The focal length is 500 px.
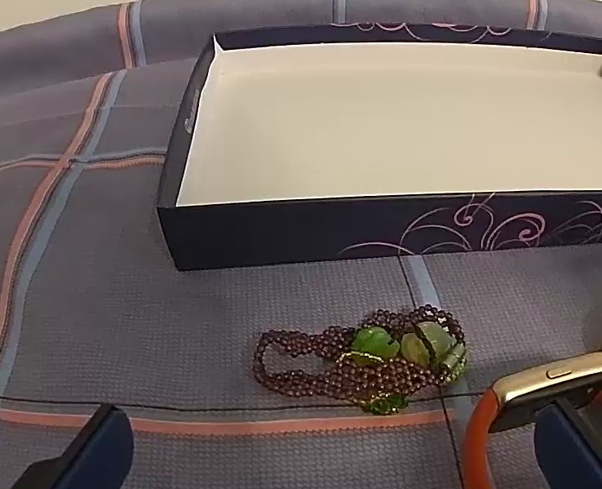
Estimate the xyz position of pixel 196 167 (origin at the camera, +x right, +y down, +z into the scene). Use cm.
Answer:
(-5.3, -3.9, 24.6)

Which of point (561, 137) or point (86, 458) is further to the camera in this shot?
point (561, 137)

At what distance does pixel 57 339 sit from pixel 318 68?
9.26 inches

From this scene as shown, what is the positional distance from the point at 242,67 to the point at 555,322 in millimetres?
249

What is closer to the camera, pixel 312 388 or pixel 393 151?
pixel 312 388

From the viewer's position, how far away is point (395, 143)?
0.254 m

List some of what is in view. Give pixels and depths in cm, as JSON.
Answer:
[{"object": "dark blue box tray", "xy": [458, 227], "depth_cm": 18.6}, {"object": "orange-strapped watch", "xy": [480, 473], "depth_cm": 11.6}]

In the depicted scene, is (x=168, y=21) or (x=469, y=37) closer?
(x=469, y=37)

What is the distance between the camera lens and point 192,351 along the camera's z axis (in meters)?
0.168

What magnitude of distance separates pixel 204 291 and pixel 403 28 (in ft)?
0.753

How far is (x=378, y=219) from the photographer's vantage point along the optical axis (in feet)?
0.598

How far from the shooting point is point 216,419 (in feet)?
0.486

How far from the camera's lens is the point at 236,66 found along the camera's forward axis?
1.045 ft

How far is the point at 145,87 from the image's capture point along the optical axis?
1.046 ft

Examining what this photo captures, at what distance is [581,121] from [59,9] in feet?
1.367

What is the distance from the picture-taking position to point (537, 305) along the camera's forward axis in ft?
0.572

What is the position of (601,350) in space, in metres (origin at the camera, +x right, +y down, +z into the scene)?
(0.109, 0.038, 0.156)

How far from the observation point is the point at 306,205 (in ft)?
0.579
